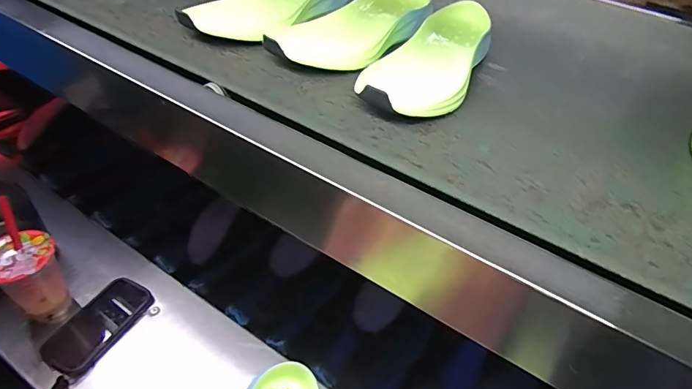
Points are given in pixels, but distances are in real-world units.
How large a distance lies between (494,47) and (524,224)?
35.6cm

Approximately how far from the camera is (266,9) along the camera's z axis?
56.7 cm

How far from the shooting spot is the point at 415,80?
0.462m

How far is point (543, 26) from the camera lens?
2.300ft

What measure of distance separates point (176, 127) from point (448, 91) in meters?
0.514

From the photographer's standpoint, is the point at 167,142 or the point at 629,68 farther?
the point at 167,142

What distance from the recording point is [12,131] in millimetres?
1209

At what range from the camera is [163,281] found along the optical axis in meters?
0.782

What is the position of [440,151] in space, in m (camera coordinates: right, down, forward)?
(0.094, -0.042, 0.423)

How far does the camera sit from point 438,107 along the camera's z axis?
447 millimetres

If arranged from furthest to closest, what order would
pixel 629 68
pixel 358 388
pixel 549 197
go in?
pixel 358 388, pixel 629 68, pixel 549 197

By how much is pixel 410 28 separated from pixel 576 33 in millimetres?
311

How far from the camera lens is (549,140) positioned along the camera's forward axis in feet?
1.470

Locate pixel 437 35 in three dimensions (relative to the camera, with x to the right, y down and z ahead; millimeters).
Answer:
(124, -214, 573)

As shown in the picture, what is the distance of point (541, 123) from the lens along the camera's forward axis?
1.560 feet

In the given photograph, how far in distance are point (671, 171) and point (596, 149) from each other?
0.252 ft

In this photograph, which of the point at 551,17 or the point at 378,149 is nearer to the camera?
the point at 378,149

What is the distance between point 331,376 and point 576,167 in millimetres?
518

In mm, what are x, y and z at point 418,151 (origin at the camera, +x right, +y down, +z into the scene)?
(71, -42, 417)

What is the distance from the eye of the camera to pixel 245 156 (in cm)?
84.3

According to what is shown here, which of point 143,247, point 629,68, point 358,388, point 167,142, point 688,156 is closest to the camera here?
point 688,156

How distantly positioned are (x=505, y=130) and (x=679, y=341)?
253 millimetres
